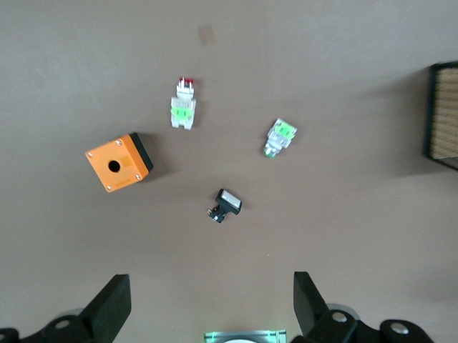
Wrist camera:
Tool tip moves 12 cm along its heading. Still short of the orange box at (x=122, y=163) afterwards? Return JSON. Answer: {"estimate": true}
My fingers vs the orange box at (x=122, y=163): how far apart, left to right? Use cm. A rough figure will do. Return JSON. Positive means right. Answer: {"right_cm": -17}
